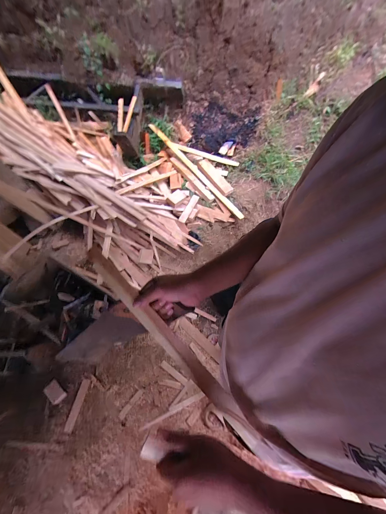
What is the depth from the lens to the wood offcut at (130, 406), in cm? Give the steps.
Edge pixels: (142, 389), (119, 419)
True size across the line of sight ≈ 19.5 cm
Size in the image = √((142 − 119)² + (419 − 389)²) = 38 px
Focal length ≈ 210 px
Depth = focal length × true size / size in the image = 210 × 19.5 / 38 = 107.8 cm
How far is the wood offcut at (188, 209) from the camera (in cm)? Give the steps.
Edge pixels: (197, 195), (180, 222)
True size across the line of sight ≈ 24.1 cm
Size in the image = √((197 − 180)² + (222 − 195)²) = 32 px
Depth = focal length × true size / size in the image = 210 × 24.1 / 32 = 158.2 cm
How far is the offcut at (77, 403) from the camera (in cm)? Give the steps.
Edge pixels: (88, 378), (66, 434)
True size across the line of sight ≈ 30.9 cm
Size in the image = √((88 − 66)² + (434 − 378)²) = 60 px
Depth = focal length × true size / size in the image = 210 × 30.9 / 60 = 108.2 cm
